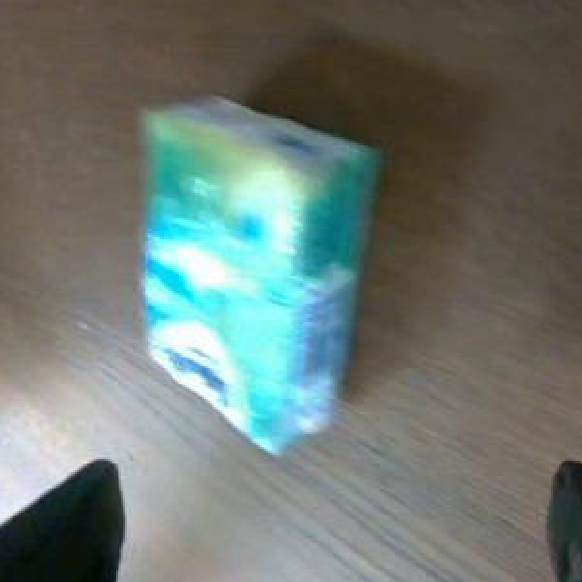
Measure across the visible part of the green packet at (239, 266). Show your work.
Real size ≈ 7.2 cm
Opposite edges: (217, 408), (264, 117)
Size in pixels = √((264 − 217)² + (408 − 117)²) = 295 px
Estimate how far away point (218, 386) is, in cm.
15.3
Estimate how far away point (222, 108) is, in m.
0.153
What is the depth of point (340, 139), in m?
0.144
